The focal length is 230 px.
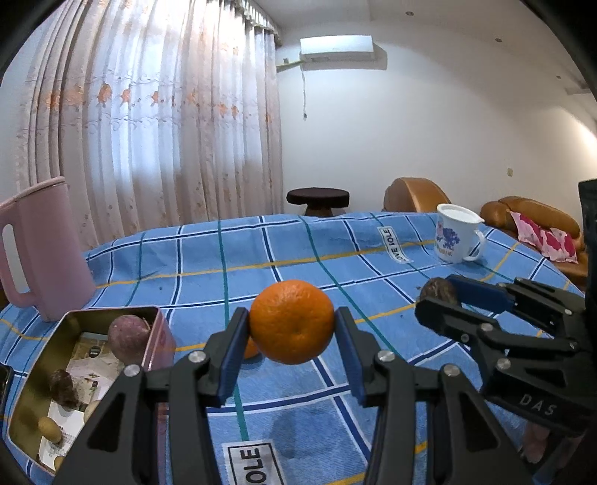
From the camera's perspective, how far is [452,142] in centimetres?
187.4

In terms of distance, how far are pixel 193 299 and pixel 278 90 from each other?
259.0 centimetres

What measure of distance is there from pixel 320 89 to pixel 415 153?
127.0cm

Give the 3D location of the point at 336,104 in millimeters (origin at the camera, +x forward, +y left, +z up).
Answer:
(2084, -494, 1659)

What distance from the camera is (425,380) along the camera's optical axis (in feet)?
0.210

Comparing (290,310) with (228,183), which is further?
(228,183)

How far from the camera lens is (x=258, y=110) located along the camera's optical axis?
1.823 metres

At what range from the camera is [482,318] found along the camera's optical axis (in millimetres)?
84

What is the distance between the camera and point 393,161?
2.175 m

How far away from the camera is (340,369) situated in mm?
187

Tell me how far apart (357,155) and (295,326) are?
2.546 meters

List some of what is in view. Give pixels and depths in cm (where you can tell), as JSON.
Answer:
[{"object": "table", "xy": [261, 246], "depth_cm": 38.2}, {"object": "purplish round fruit", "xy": [127, 338], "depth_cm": 16.1}, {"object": "open metal tin", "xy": [38, 387]}]

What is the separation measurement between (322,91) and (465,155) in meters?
1.802

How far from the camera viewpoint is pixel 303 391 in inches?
6.56

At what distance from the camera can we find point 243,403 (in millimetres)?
155

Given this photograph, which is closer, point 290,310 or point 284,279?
point 290,310

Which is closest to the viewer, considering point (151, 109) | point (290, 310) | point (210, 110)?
point (290, 310)

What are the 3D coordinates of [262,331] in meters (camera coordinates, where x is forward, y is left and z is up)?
(0.107, 0.014, -0.037)
